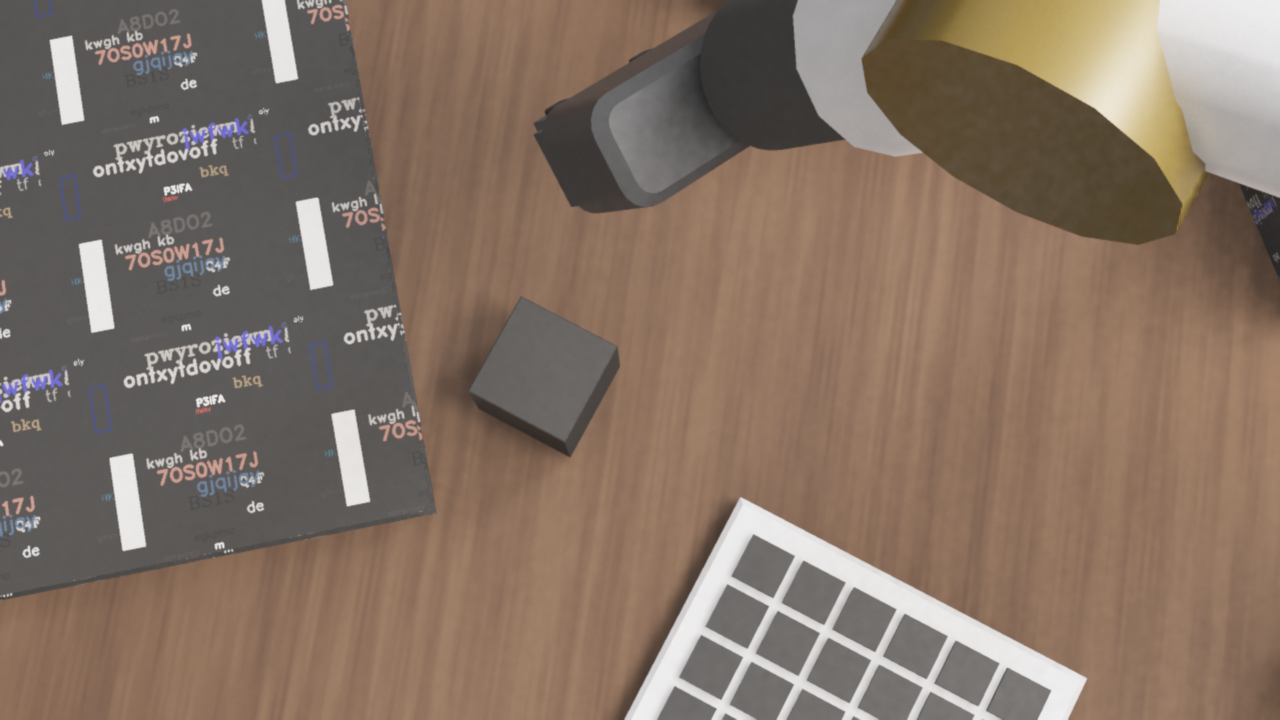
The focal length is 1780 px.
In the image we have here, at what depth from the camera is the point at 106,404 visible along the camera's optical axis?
2.014ft

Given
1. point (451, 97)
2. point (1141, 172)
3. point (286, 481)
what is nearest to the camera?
point (1141, 172)

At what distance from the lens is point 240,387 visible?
0.614 meters

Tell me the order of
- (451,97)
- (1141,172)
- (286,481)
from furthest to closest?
1. (451,97)
2. (286,481)
3. (1141,172)

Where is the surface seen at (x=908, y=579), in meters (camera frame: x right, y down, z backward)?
(0.092, 0.076, -0.612)

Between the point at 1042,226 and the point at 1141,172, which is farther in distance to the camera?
the point at 1042,226

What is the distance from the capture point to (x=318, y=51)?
2.092 ft

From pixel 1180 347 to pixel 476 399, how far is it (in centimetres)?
24.8

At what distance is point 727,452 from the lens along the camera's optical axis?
0.621 meters

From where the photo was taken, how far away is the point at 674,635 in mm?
596

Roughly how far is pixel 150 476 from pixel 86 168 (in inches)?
4.47

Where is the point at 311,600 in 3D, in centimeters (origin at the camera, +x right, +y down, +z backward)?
(-11.3, 8.3, -61.3)

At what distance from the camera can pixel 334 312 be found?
0.619 meters

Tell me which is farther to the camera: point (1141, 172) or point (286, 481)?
point (286, 481)

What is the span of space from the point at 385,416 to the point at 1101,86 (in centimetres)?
35.6

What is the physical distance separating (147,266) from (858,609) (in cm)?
27.3

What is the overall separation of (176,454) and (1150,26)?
0.402 metres

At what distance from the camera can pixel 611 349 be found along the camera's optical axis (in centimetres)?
59.1

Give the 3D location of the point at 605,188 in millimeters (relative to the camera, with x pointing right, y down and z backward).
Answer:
(-9, -42, -440)

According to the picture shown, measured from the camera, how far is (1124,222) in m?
0.342

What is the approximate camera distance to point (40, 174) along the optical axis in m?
0.630

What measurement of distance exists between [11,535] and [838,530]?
0.283 metres

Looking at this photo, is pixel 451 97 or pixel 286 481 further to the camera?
pixel 451 97
